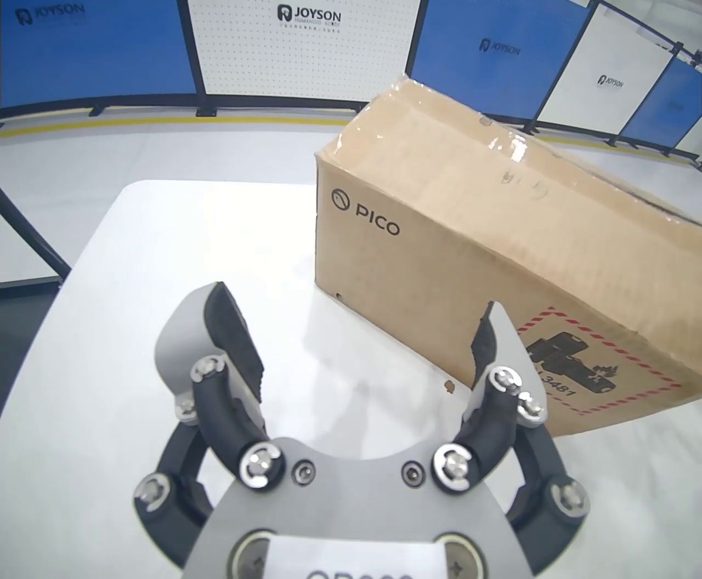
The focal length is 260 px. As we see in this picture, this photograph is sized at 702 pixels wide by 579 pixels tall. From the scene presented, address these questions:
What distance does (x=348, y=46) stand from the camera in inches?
67.36

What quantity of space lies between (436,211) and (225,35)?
2.196 meters

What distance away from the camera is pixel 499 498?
21.9 centimetres

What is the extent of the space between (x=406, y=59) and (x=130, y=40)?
1.781 meters

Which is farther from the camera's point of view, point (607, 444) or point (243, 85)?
point (243, 85)

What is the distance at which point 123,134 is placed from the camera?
5.013 ft

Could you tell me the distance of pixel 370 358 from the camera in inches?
11.01

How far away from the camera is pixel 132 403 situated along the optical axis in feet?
0.730

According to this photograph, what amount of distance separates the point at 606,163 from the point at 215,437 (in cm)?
371.8

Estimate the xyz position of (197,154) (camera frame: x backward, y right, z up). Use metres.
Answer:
(-1.516, -0.954, 0.808)

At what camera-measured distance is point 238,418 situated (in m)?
0.072

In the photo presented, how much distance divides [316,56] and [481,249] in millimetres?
2237

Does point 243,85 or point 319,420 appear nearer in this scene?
point 319,420

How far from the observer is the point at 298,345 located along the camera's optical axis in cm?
27.7

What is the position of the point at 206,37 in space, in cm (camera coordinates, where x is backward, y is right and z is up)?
(-148.0, -92.5, 154.7)

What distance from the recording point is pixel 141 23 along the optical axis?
1335 millimetres

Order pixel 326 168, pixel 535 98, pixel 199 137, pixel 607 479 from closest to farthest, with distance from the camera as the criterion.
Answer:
pixel 326 168 < pixel 607 479 < pixel 199 137 < pixel 535 98

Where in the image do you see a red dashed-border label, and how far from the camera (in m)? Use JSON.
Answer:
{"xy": [581, 362], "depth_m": 0.173}
